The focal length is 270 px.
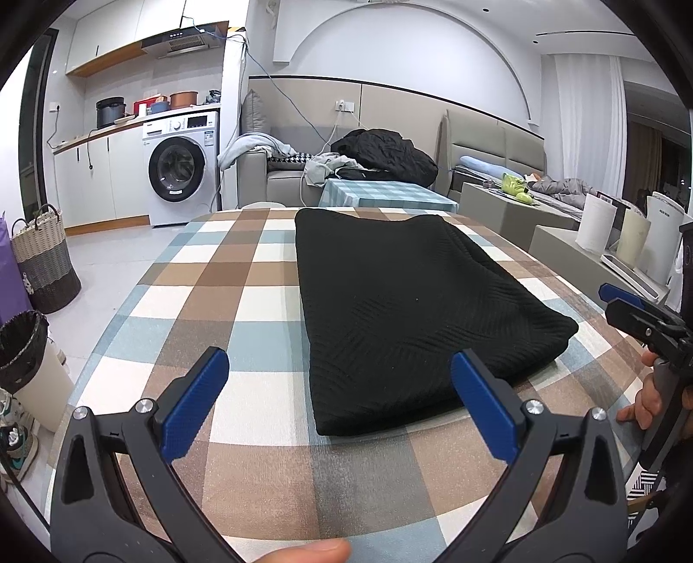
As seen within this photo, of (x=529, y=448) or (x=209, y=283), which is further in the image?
(x=209, y=283)

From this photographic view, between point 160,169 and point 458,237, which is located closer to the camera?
point 458,237

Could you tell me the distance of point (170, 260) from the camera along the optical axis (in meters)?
0.333

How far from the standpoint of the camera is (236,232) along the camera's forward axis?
1.448 feet

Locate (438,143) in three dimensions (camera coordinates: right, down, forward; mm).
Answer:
(1149, -1493, 2667)

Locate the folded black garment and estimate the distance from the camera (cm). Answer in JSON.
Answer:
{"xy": [403, 303], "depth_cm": 24.3}

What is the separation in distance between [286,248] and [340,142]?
1871mm

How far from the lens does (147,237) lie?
156.2cm

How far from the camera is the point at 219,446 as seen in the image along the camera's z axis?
128mm

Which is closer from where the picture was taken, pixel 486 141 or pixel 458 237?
pixel 458 237

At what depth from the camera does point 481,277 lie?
0.272 meters

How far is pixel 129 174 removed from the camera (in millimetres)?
1524

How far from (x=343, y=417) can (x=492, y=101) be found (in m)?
3.872

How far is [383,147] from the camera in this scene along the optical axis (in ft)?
6.023

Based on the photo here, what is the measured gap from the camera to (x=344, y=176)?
1.647m

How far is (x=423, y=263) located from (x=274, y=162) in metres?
1.729

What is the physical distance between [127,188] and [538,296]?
8.029 ft

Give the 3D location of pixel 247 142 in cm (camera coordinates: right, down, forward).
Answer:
(-57.7, -82.5, 148.3)
